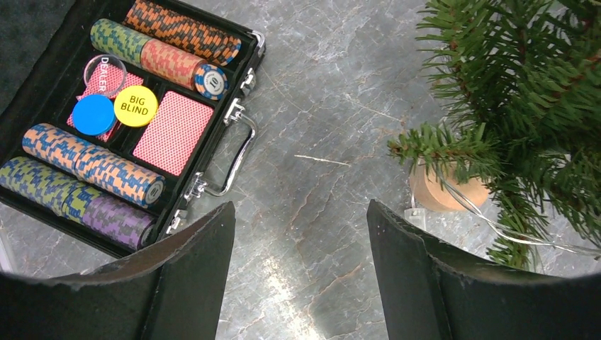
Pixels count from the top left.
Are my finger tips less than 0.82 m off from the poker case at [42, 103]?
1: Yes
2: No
1
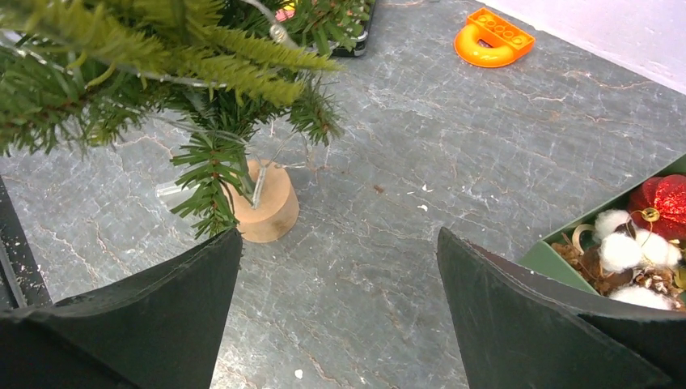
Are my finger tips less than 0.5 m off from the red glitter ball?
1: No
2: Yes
2
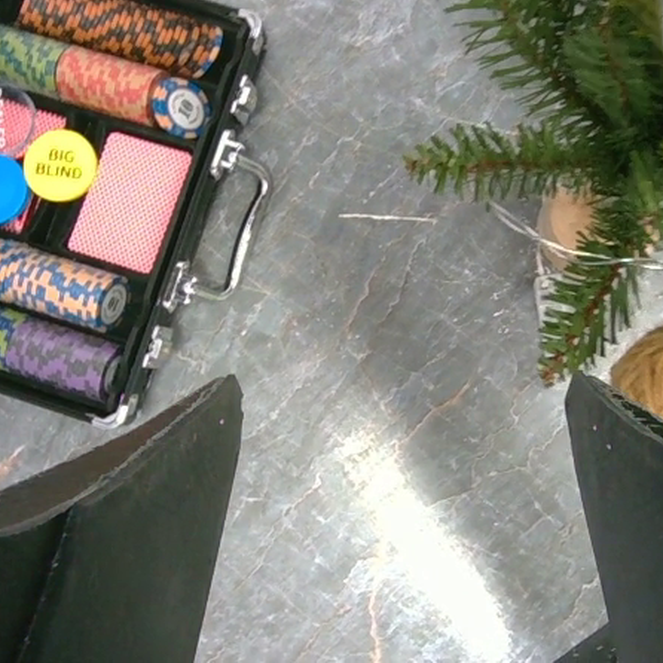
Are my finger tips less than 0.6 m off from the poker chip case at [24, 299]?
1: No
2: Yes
2
